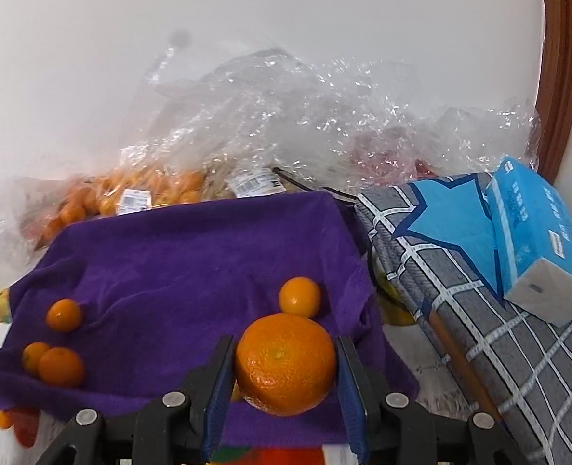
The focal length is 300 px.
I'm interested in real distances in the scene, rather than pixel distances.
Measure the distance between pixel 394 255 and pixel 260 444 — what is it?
0.17m

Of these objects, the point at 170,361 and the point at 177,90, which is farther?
the point at 177,90

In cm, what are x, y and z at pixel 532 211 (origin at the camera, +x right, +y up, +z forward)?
(20.6, 2.5, 18.5)

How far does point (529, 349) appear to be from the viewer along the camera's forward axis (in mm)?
148

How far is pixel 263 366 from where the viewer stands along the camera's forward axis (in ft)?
0.31

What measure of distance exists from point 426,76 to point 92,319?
1.651ft

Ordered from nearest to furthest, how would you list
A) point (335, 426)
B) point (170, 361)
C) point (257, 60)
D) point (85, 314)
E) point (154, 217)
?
point (335, 426), point (170, 361), point (85, 314), point (154, 217), point (257, 60)

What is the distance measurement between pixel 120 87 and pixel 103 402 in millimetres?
401

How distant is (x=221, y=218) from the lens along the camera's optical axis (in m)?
0.30

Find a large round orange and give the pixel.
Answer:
(286, 365)

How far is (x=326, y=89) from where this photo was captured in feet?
1.14

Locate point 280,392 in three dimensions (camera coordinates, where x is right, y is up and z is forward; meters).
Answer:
(-0.002, -0.054, 0.090)

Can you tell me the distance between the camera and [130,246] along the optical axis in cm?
30.3

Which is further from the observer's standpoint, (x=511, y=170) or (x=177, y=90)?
(x=177, y=90)

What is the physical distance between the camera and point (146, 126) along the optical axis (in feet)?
1.26

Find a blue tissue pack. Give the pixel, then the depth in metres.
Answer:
(535, 239), 0.165 metres

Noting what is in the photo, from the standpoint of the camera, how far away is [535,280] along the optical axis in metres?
0.16

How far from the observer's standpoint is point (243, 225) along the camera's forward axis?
30.3 cm

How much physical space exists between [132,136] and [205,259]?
0.836 feet
